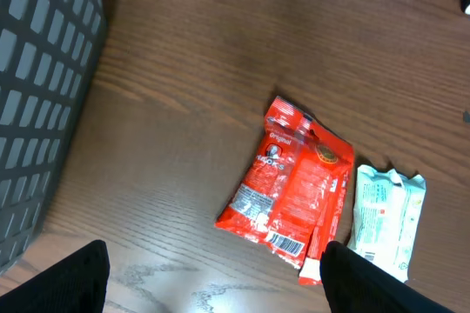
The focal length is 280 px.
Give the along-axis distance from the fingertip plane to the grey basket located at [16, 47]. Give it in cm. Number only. 13.1
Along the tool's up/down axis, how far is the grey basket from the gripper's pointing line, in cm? 5.6 up
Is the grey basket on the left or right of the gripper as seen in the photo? left
